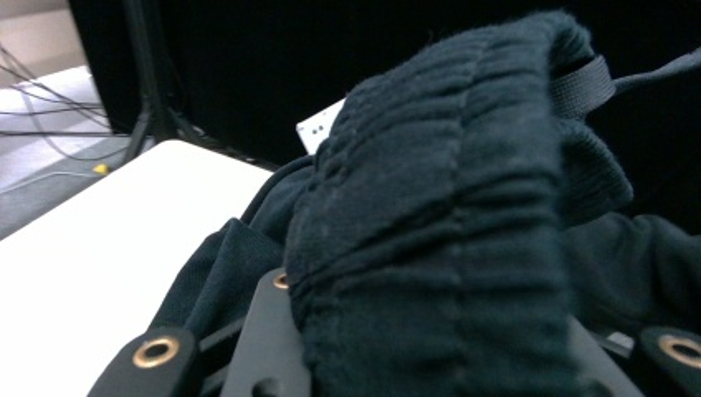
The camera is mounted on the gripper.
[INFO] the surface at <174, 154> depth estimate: 68.8cm
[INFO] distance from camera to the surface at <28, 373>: 37.0cm
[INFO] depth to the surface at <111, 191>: 58.8cm
